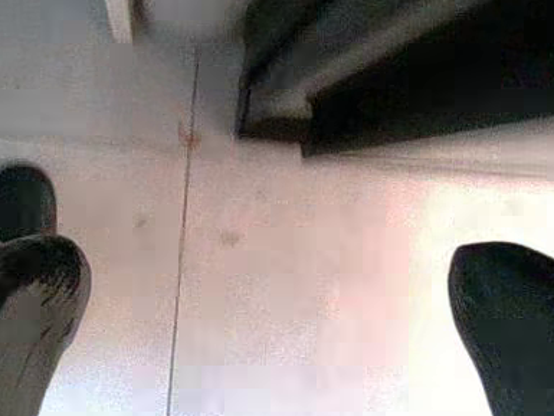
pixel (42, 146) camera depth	60 cm.
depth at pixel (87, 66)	61 cm.
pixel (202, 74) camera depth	62 cm.
